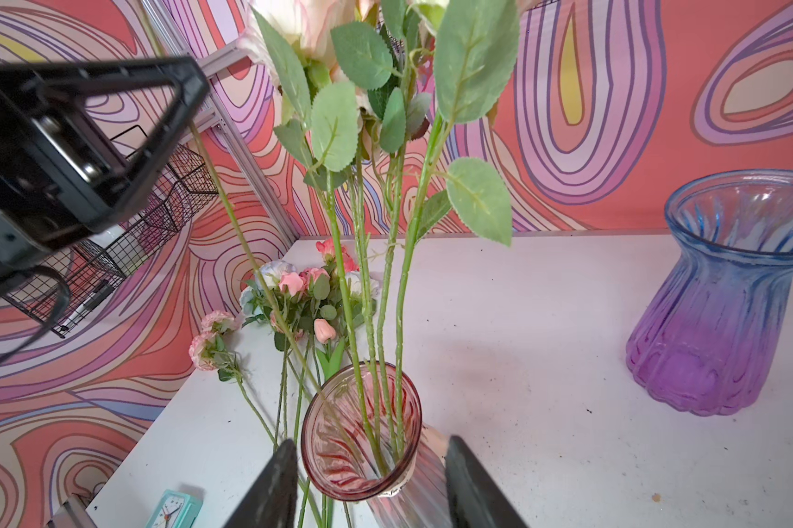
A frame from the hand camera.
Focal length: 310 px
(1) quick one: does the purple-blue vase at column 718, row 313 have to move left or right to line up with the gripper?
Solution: Left.
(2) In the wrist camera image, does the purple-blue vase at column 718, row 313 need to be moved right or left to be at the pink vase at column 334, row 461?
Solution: Left.
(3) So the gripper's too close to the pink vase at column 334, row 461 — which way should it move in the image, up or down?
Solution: Up.
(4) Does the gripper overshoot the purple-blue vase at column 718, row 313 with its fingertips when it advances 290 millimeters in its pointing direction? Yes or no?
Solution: Yes.
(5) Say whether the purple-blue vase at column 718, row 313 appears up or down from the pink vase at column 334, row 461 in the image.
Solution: Up.
